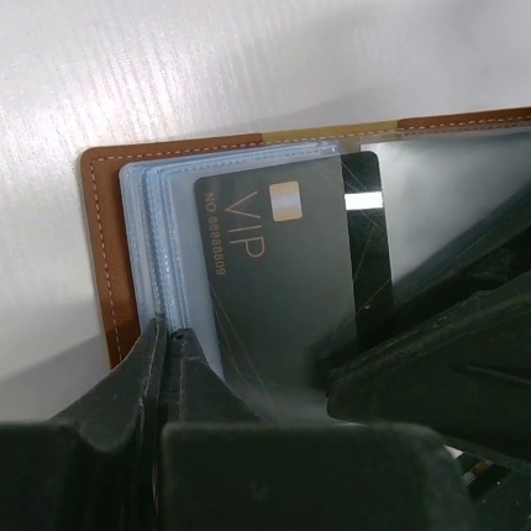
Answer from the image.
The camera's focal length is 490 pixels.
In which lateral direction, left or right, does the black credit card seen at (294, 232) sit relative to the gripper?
Pretty sure it's right.
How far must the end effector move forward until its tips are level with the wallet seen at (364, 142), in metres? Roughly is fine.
0.04 metres from the fingertips.
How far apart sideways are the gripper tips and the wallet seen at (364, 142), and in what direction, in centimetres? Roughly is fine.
Roughly 6 centimetres to the right for the wallet seen at (364, 142).
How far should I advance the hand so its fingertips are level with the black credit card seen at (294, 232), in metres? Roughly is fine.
0.02 metres along the approach axis.
